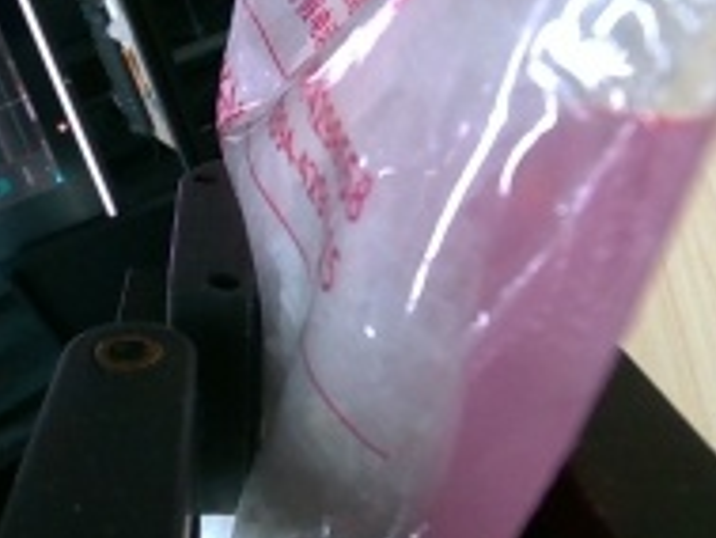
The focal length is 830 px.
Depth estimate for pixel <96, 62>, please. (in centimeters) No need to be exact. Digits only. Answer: 174
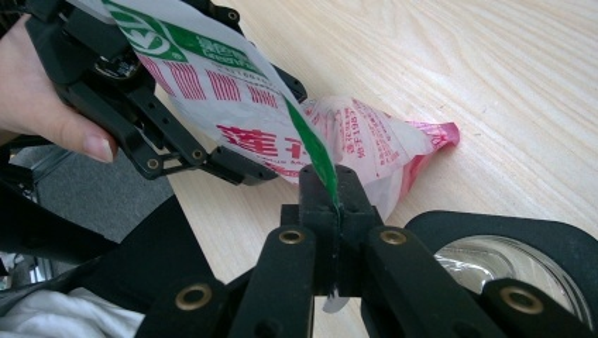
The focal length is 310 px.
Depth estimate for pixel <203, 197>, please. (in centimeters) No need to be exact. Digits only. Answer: 26
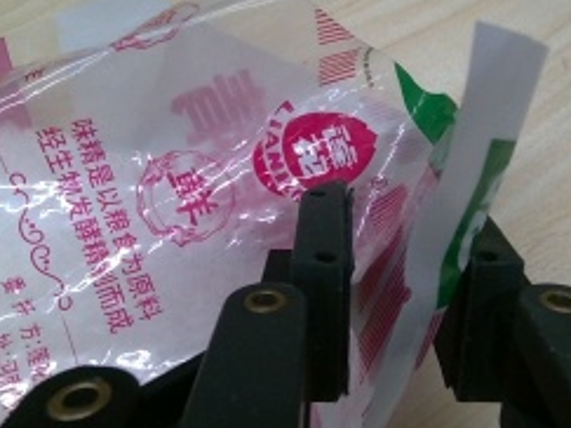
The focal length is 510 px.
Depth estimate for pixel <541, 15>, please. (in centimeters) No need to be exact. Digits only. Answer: 15
